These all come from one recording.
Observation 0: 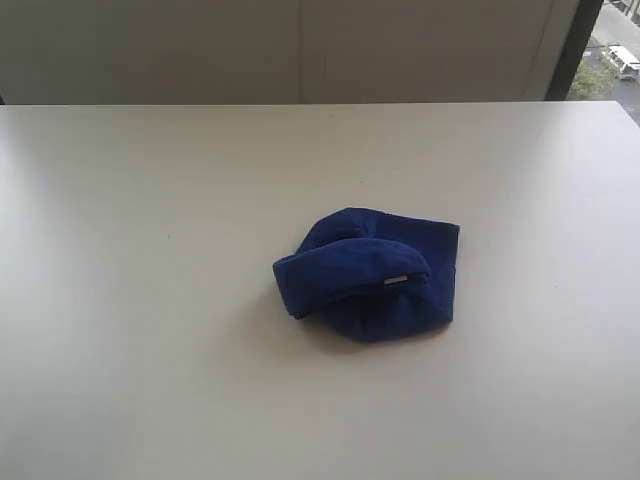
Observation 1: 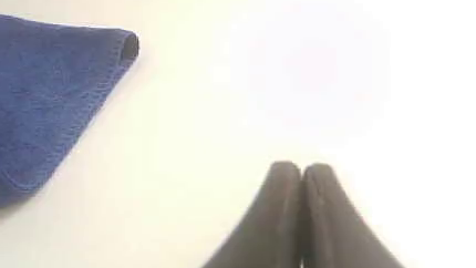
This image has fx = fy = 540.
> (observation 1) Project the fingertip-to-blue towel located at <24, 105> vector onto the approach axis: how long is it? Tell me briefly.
21.9 cm from the fingertips.
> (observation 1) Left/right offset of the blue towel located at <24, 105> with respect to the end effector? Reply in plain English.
17.2 cm to the left to line up with the blue towel located at <24, 105>.
